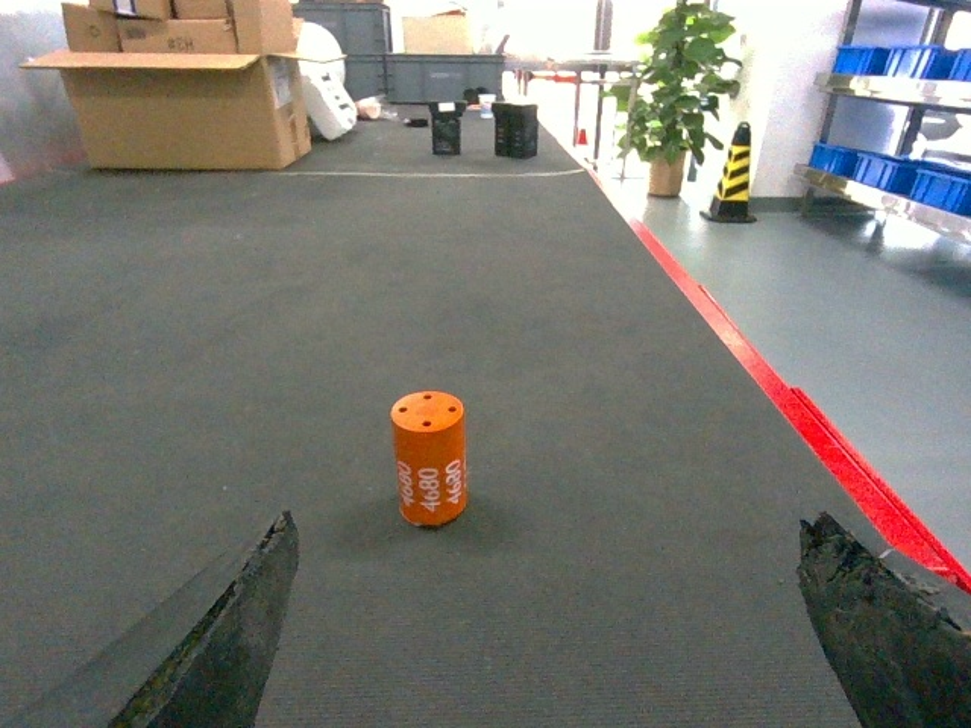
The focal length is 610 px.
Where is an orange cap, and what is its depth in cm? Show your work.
Position in the image: (430, 460)
Edge pixels: (426, 392), (433, 526)
Apparent size = sqrt((433 - 426)**2 + (526 - 392)**2) = 134 px
Actual size ~ 8.7 cm
Depth = focal length * actual size / apparent size = 610 * 8.7 / 134 = 39.6 cm
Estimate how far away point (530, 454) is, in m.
0.466
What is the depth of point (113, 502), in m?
0.416
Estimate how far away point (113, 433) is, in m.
0.491
